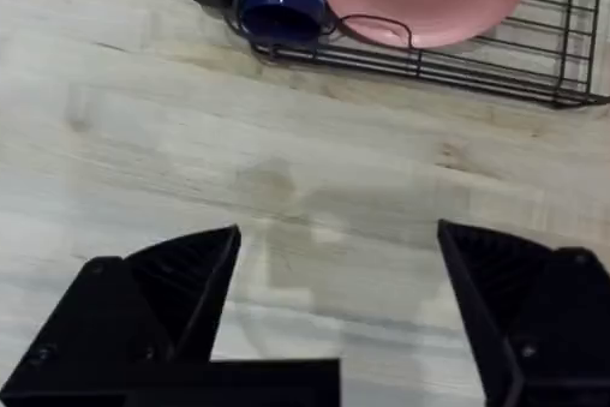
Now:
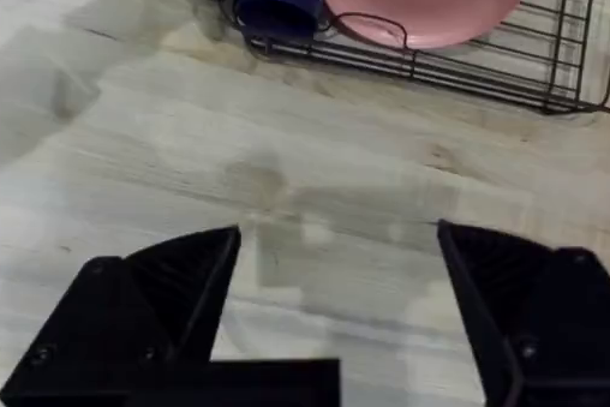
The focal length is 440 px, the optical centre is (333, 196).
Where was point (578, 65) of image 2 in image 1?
[587, 57]
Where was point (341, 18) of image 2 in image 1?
[345, 21]
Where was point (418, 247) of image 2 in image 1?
[429, 247]
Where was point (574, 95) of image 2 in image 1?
[584, 88]
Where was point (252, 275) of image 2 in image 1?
[262, 278]
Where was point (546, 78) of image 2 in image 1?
[556, 72]
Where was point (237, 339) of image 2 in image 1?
[256, 342]
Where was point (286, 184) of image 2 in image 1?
[296, 187]
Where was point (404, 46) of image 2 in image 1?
[409, 45]
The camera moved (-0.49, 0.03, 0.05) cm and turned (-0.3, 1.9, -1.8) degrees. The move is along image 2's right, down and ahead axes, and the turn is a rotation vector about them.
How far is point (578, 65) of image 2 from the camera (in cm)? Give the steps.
Match in image 1: (587, 57)
Lens distortion: small
Without the rotation = (587, 57) rotated by (0.3, -1.9, 1.8) degrees = (572, 65)
Parallax in x = 572 - 578 = -6 px, too small to triangulate
Depth by eye ≈ 48.9 cm
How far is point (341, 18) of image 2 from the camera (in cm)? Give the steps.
Match in image 1: (345, 21)
Lens distortion: small
Without the rotation = (345, 21) rotated by (0.3, -1.9, 1.8) degrees = (336, 19)
Parallax in x = 336 - 341 = -5 px, too small to triangulate
Depth by eye ≈ 41.7 cm
